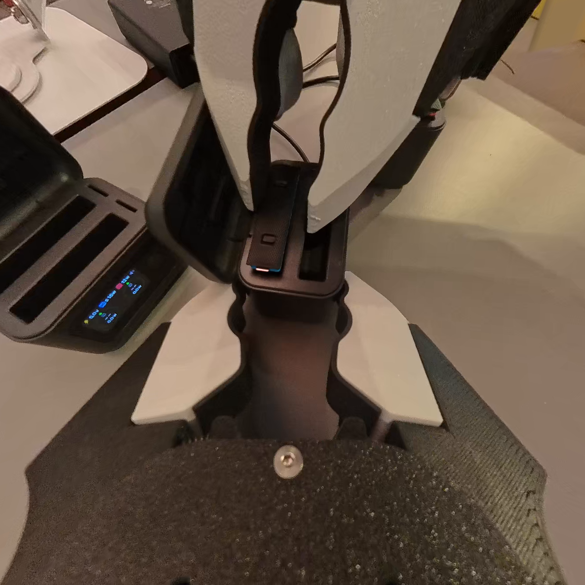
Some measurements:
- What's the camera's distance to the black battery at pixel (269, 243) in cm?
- 10.6 cm.
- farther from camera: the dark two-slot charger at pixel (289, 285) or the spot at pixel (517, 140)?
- The spot at pixel (517, 140).
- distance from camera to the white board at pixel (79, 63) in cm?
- 22.1 cm.
